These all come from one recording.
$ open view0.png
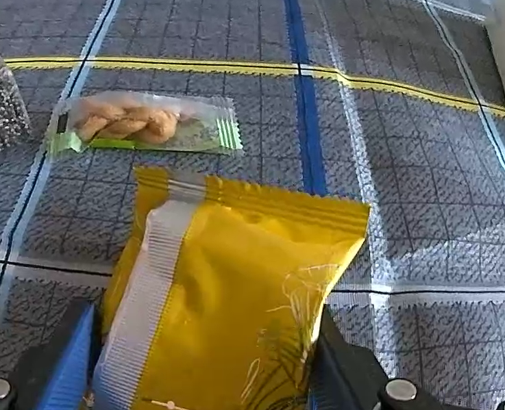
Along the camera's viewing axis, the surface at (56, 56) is 18.5 centimetres out.
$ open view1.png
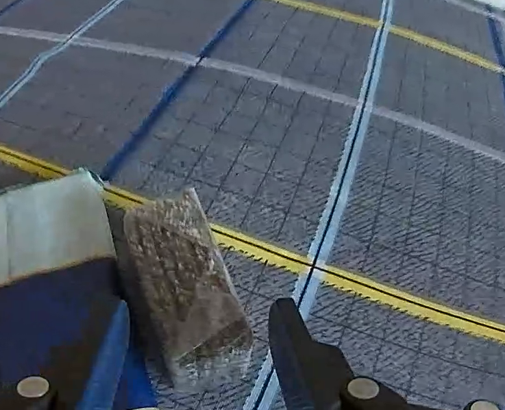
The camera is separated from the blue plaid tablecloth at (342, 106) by 23.1 centimetres.
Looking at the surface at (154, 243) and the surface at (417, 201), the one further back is the surface at (417, 201).
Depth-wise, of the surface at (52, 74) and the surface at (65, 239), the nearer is the surface at (65, 239).
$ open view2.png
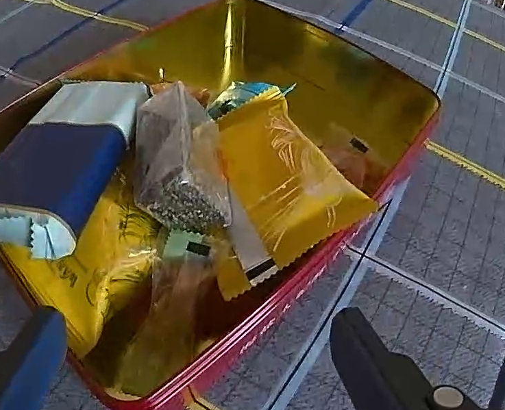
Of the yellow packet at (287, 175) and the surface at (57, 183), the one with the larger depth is the yellow packet at (287, 175).
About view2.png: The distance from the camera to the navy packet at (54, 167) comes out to 15.5 centimetres.
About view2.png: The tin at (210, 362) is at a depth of 13.8 centimetres.
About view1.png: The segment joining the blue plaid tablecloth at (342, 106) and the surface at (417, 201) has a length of 7.1 centimetres.
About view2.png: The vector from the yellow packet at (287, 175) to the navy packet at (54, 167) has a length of 9.9 centimetres.
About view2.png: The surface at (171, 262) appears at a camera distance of 17.0 centimetres.
